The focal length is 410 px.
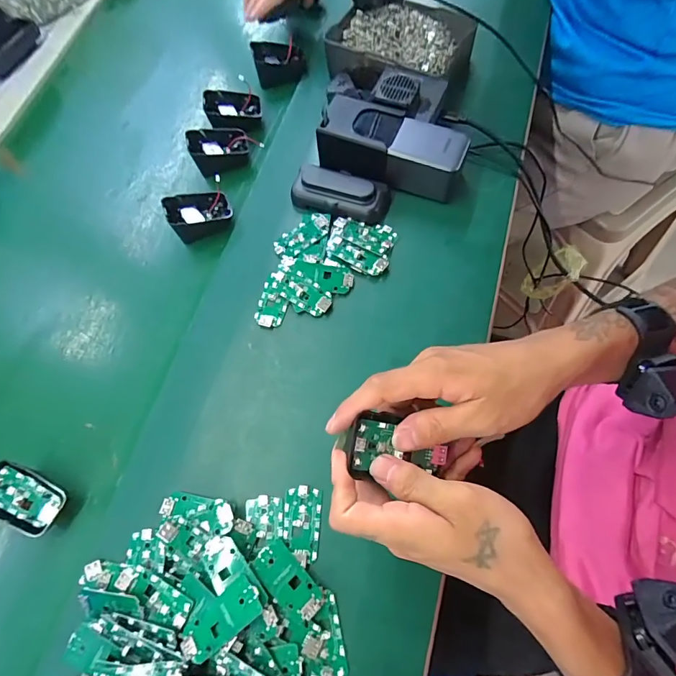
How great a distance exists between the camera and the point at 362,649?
30.2 cm

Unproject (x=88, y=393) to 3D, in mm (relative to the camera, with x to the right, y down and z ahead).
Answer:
(-255, 60, 430)

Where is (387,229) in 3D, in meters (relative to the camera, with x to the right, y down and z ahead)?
(0.055, -0.116, 0.456)

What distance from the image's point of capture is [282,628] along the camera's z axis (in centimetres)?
30.5

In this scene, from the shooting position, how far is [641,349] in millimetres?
288

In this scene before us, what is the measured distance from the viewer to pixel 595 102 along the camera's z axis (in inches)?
22.99

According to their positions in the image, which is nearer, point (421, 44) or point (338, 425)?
point (338, 425)

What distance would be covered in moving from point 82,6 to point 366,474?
0.903m

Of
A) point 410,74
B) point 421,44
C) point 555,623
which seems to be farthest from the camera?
point 421,44

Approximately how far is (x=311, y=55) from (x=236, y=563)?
0.631 m

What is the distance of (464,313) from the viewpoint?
1.368ft

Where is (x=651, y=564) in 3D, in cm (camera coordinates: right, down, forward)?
(26.0, 18.8, 31.6)

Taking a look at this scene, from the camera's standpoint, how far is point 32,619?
347 millimetres

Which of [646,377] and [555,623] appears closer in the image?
[555,623]

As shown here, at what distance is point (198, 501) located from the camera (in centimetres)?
35.5

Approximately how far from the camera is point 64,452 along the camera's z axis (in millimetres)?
411

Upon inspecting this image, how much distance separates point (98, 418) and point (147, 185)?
30.3 centimetres

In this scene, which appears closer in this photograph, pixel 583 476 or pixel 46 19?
pixel 583 476

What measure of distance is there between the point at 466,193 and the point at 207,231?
0.293 m

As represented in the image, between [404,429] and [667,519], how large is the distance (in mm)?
257

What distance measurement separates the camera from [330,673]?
29.3cm

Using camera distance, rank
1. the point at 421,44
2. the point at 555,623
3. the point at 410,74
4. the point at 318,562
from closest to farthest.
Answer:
the point at 555,623 → the point at 318,562 → the point at 410,74 → the point at 421,44

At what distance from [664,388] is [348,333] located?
26.1 centimetres
